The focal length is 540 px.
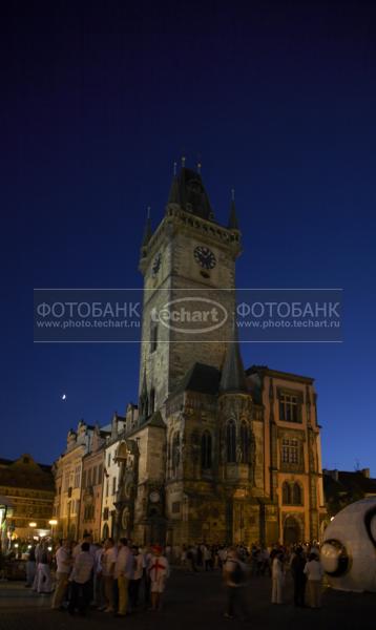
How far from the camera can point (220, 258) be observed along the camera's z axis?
50531 mm

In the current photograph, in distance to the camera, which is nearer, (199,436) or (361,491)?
(199,436)

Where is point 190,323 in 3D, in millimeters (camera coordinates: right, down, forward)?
(222, 755, 45688)

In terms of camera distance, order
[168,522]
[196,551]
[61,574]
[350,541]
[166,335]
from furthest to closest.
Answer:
[166,335] > [168,522] > [196,551] > [350,541] > [61,574]

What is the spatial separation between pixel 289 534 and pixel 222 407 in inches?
409

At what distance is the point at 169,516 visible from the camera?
36.7m

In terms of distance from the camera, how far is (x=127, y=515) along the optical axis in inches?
1570

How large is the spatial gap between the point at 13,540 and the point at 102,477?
11.2 m

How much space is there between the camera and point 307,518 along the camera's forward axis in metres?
39.6

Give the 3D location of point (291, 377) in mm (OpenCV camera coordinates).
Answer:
(8238, 4976, 43031)

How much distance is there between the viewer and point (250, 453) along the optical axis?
3662cm

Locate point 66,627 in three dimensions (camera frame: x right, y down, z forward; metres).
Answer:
(-2.41, 6.21, 10.73)

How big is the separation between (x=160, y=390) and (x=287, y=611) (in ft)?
100

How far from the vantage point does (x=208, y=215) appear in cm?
5319

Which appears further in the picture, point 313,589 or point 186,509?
point 186,509

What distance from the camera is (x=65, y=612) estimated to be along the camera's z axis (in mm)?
12898

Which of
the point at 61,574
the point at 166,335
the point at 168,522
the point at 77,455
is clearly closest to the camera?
the point at 61,574

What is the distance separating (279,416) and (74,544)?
89.3ft

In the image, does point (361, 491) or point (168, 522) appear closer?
point (168, 522)

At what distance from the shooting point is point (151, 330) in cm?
4897

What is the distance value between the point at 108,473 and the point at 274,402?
18.3 metres

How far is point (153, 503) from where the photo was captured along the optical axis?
37719mm

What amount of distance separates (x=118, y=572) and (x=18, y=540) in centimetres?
3685
